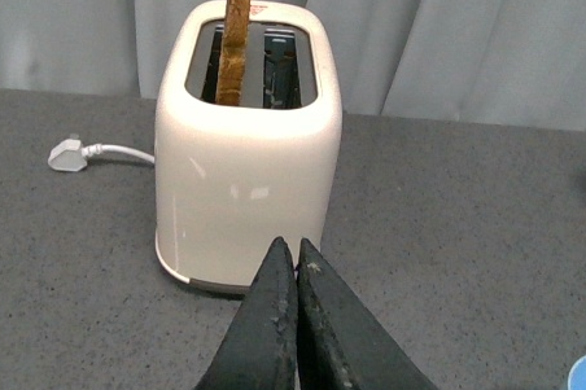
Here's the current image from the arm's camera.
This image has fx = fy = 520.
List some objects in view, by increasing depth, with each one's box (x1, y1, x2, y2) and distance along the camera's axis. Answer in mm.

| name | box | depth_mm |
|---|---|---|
| white toaster | [154, 0, 342, 293] | 335 |
| white power plug | [48, 135, 154, 172] | 510 |

